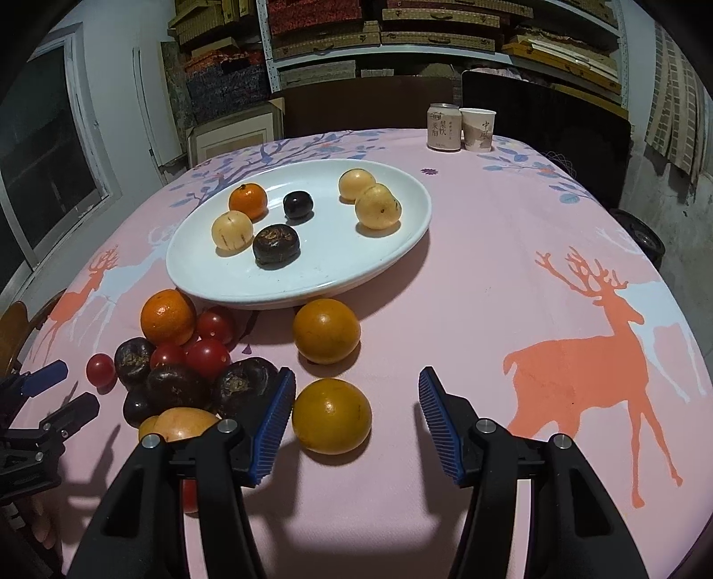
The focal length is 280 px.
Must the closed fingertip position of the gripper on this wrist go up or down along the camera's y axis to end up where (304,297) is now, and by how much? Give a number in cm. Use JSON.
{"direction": "up", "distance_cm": 4.0}

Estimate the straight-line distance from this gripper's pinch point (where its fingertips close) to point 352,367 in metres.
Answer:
0.032

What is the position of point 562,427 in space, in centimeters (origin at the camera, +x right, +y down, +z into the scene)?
(11.7, 7.1, 11.3)

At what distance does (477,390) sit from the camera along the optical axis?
14.1 cm

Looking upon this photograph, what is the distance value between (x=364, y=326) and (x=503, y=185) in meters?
0.302

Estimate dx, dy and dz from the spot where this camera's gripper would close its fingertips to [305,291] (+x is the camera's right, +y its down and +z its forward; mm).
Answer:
(-31, -44, 27)

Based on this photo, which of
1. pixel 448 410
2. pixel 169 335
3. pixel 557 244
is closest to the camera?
pixel 448 410

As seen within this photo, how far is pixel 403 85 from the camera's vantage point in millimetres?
961

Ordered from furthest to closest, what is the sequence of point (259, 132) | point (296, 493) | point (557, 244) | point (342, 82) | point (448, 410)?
point (259, 132), point (342, 82), point (557, 244), point (296, 493), point (448, 410)

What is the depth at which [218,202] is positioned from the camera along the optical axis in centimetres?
28.8

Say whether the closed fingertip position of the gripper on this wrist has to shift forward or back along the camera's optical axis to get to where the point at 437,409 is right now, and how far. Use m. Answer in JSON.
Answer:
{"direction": "back", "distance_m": 0.038}

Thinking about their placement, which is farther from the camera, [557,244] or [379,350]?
[557,244]

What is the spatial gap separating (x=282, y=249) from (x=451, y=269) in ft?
0.449

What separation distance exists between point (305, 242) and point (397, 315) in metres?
0.115

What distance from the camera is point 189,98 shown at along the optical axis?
1.105 metres

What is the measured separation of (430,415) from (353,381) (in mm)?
63

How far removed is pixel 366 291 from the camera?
20.3cm

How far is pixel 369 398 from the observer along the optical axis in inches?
5.76

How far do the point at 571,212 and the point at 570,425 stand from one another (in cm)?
27.8

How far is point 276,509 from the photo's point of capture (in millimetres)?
105

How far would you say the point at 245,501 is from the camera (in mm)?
107

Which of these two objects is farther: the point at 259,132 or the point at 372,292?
the point at 259,132

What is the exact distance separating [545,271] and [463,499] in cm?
19.2

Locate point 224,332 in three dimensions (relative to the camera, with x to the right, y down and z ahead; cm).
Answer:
(-8.9, 1.9, 16.7)

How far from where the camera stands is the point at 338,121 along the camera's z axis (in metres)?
1.123

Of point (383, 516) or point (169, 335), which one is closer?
point (383, 516)

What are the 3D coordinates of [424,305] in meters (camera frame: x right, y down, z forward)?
(0.047, 0.001, 0.189)
